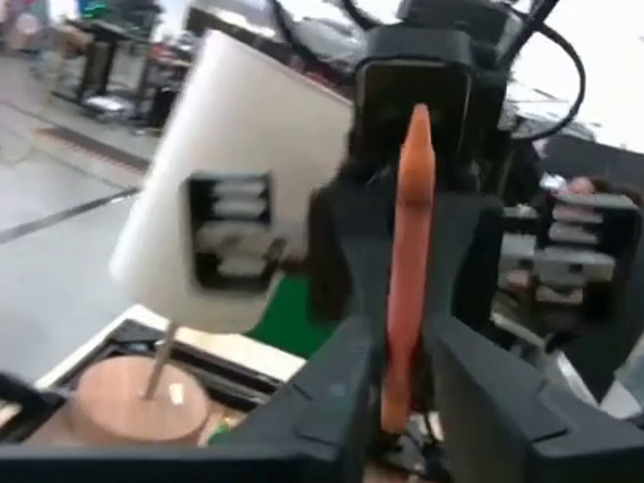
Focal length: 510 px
Input: Let me know the depth of the spot at (550, 295). I need it in inches.
Output: 8.5
Input: Which one's further back, the spot at (497, 114) or the spot at (205, 329)?
Output: spot at (205, 329)
Input: whats closer to the camera the spot at (109, 314) or the spot at (404, 73)
Output: spot at (404, 73)
Input: how far between the spot at (550, 295) and the spot at (205, 329)
I need it in inches.
Output: 13.5
